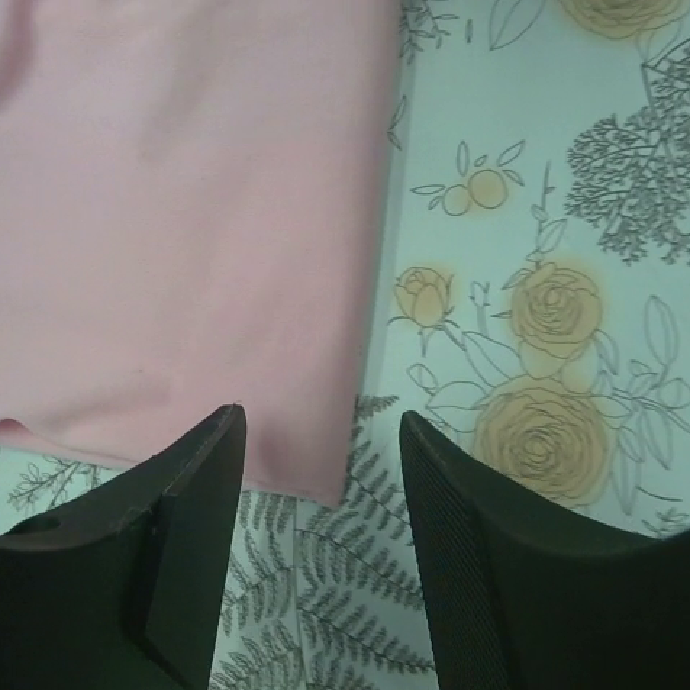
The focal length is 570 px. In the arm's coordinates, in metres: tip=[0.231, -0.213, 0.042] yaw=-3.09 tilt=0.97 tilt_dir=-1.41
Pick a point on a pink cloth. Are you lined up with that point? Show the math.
Pink cloth: at (126, 190)
Going straight down, the gripper lands at: (332, 417)
Gap right in the image ≈ -0.070 m
Gap up in the image ≈ 0.075 m
Image right, in the arm's axes = (cos(yaw), sin(yaw)) = (cos(-3.09), sin(-3.09)) = (-0.999, -0.052)
Image up, in the arm's axes = (-sin(yaw), cos(yaw)) = (0.052, -0.999)
Move = gap right × image right + gap up × image up = -0.070 × (-0.999, -0.052) + 0.075 × (0.052, -0.999) = (0.074, -0.071) m
Target = tip + move = (0.231, -0.213) + (0.074, -0.071) = (0.305, -0.284) m
Length of the move = √(0.074² + (-0.071)²) = 0.103 m
Lined up (within 0.02 m)? 0.103 ≥ 0.02, so no
